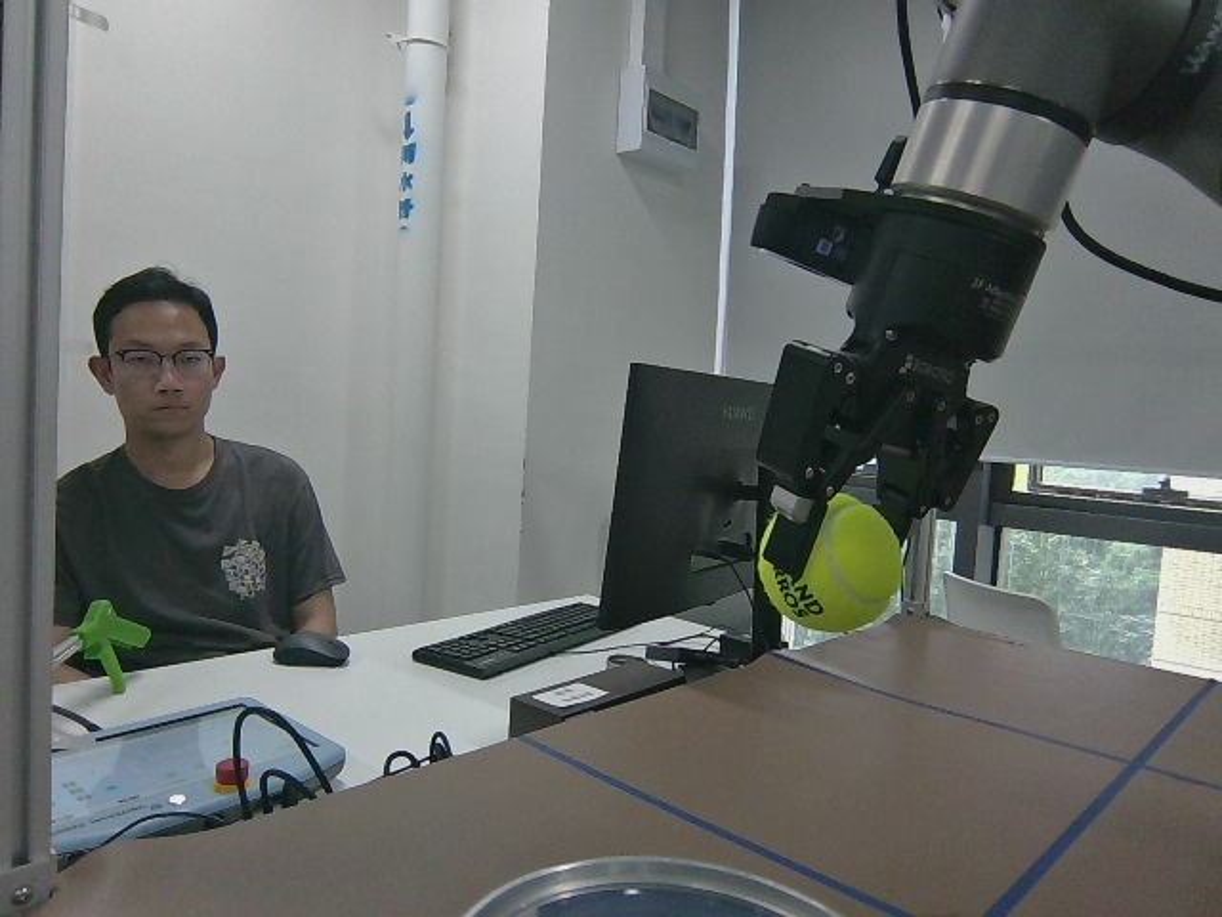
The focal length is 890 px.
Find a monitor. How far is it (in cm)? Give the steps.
Location: (684, 507)
Edge pixels: (690, 608), (720, 377)
Apparent size = √((720 - 690)² + (608 - 377)²) = 233 px
True size ≈ 31.2 cm
Depth = focal length × true size / apparent size = 890 × 31.2 / 233 = 119.2 cm
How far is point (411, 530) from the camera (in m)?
2.60
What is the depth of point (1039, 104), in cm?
35.6
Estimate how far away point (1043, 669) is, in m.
1.10
